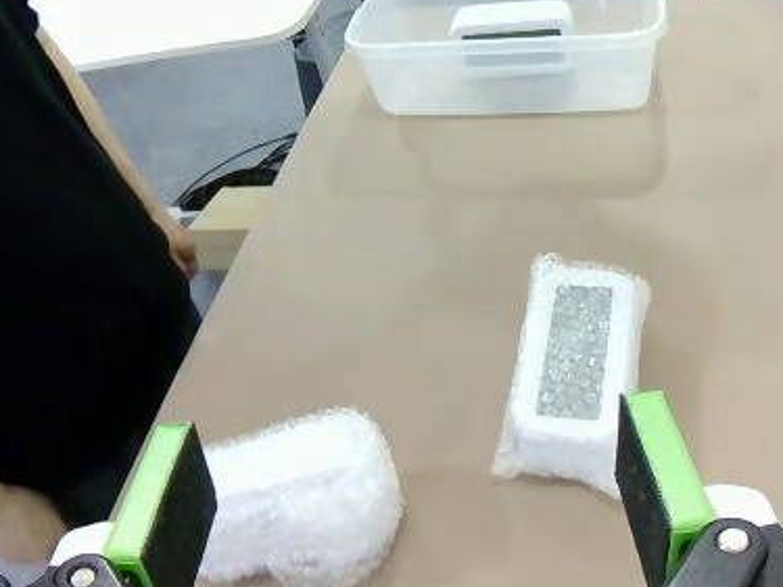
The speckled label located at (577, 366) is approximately 3.9 centimetres in width.
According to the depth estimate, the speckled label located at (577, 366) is 48.0 centimetres from the camera.
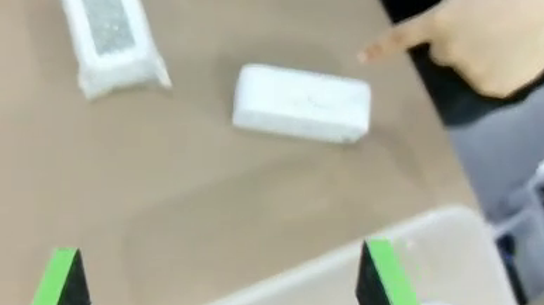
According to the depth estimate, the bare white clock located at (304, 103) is 48.7 centimetres from the camera.
